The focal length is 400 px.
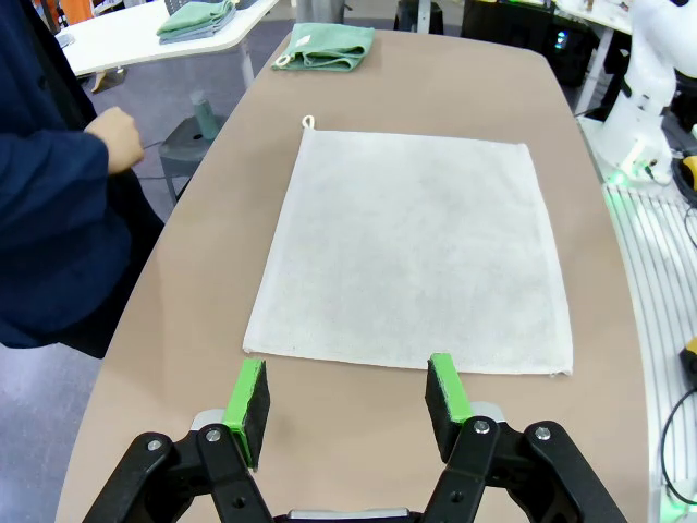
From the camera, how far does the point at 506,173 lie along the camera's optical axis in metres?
0.51

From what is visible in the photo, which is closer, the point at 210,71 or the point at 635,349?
the point at 635,349

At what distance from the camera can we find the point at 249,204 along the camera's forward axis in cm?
49.3

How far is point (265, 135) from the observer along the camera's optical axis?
0.57m

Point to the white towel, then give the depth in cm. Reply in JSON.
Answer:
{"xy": [419, 245], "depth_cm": 44.5}

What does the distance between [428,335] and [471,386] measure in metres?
0.07

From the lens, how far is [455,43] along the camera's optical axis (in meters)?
0.75

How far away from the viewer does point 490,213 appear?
0.47 metres

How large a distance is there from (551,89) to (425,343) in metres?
0.60

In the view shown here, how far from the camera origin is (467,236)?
0.45 m

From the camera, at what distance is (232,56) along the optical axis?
2607 mm

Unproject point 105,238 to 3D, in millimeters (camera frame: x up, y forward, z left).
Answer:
(42, 469, 329)

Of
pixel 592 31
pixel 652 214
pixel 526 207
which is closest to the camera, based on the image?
pixel 526 207

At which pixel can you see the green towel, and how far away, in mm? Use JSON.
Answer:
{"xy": [325, 49], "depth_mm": 672}

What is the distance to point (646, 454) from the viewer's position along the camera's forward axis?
289 millimetres

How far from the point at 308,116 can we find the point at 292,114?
0.03m

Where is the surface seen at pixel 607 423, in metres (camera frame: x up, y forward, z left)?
(-0.155, 0.316, -0.263)

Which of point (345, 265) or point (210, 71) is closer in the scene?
point (345, 265)

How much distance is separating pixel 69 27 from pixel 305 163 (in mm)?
1688
